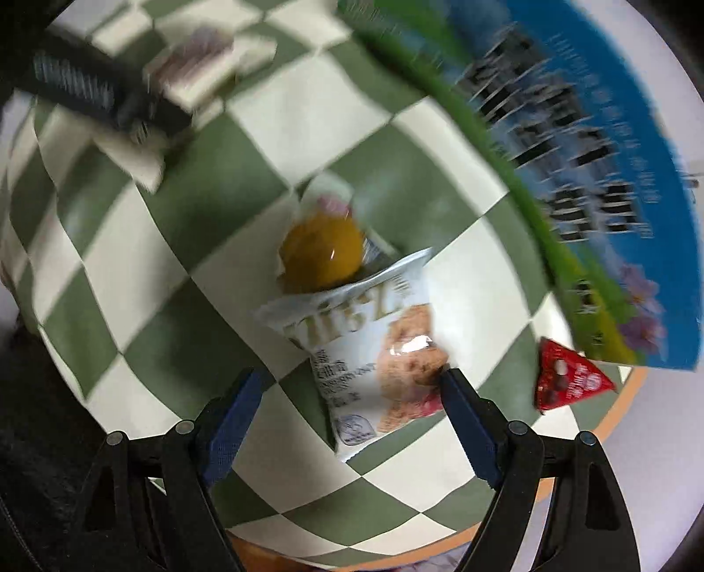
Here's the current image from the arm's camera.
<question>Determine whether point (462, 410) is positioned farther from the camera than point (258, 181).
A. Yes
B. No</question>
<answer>B.</answer>
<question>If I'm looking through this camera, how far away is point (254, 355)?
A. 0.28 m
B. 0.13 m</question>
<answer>B.</answer>
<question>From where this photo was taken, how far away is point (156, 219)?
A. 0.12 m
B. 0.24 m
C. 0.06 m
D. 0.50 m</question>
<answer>A.</answer>
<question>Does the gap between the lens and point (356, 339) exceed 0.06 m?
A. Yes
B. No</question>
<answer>A.</answer>
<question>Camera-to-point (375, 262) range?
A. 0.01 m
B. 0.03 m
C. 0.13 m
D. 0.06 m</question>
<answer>C.</answer>
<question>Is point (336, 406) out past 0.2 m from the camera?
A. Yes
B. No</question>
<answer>B.</answer>
